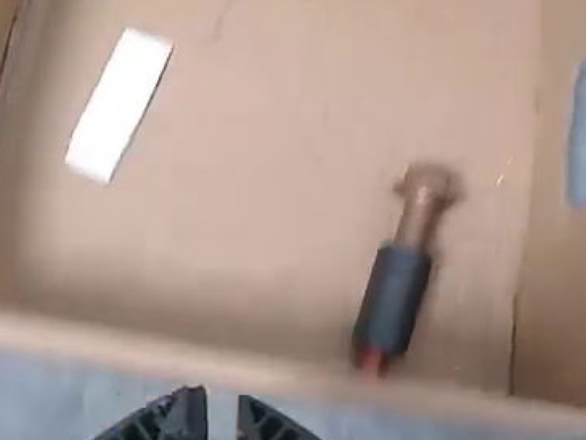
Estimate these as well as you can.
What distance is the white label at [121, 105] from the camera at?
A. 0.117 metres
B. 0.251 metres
B.
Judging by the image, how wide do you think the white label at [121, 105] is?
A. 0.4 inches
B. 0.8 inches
B.
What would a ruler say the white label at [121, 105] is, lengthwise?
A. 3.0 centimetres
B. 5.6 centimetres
B.
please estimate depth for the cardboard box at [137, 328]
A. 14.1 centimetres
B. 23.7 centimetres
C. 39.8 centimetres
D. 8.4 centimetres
B.
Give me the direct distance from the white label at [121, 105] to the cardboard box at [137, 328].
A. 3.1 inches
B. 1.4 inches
A.
